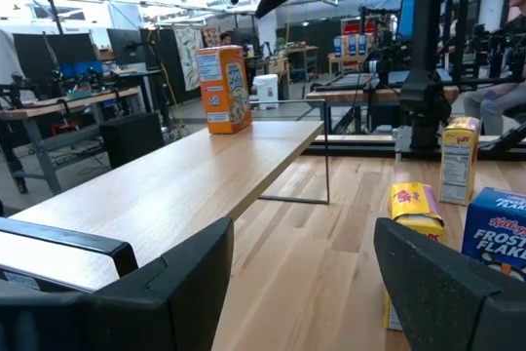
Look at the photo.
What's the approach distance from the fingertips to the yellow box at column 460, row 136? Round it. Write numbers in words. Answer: thirty-seven centimetres
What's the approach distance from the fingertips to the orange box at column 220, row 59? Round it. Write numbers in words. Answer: thirty-seven centimetres
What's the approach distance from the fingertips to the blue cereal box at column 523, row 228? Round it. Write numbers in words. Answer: twelve centimetres
